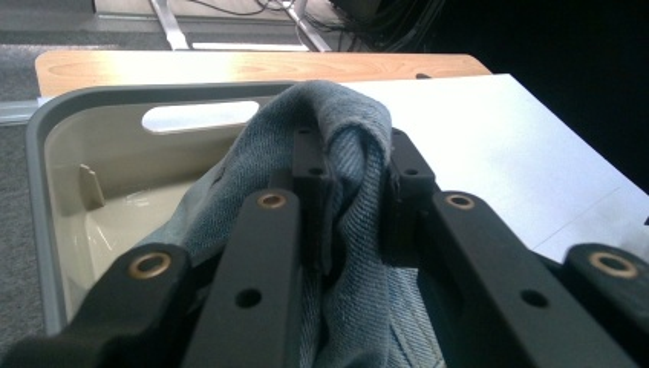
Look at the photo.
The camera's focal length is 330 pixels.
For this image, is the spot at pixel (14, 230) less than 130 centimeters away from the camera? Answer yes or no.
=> yes
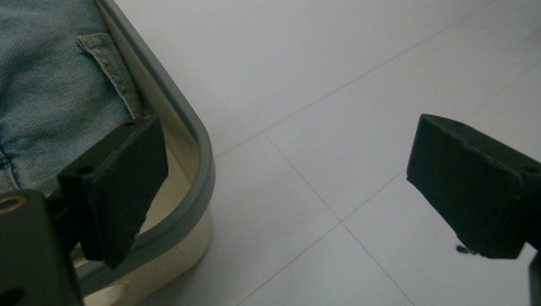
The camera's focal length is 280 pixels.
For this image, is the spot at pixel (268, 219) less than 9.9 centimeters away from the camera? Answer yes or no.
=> no
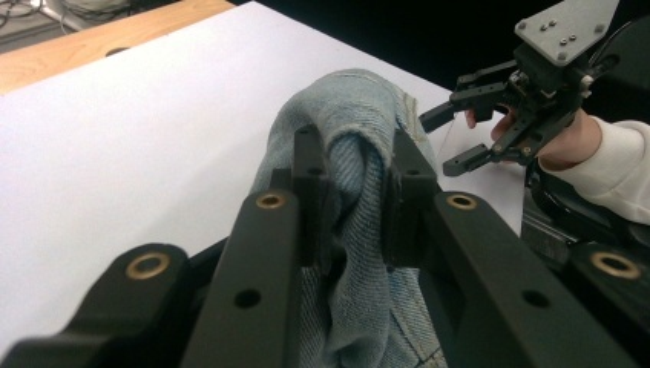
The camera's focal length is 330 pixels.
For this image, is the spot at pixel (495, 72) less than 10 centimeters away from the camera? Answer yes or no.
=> no
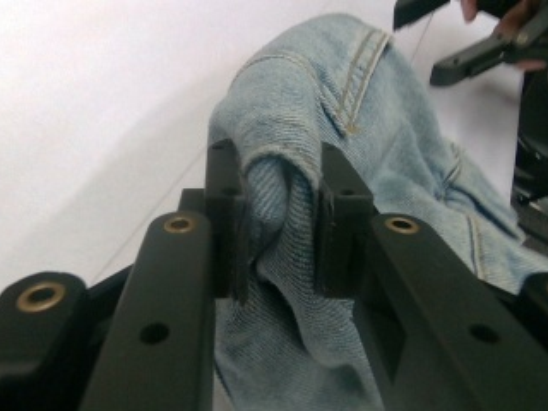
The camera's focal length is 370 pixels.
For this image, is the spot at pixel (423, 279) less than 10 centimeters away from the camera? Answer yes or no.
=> yes
